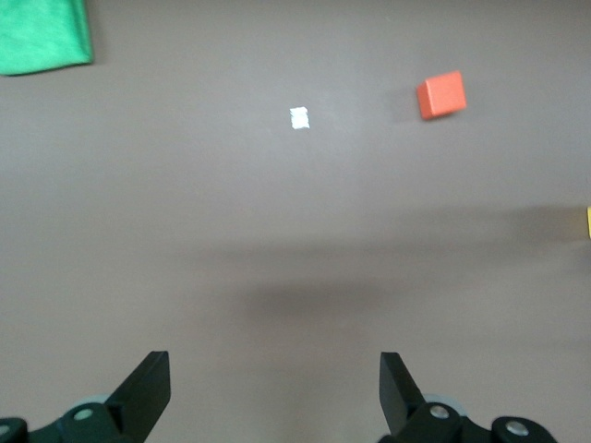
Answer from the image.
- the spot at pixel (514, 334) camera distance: 23.7 in
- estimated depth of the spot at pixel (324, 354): 24.5 in
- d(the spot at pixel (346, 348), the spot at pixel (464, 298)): 8.5 in
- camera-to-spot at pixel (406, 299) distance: 23.6 in
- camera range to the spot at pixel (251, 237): 23.3 in
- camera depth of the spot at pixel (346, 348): 24.3 in
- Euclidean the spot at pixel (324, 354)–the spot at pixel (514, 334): 12.8 in
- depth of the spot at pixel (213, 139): 22.4 in
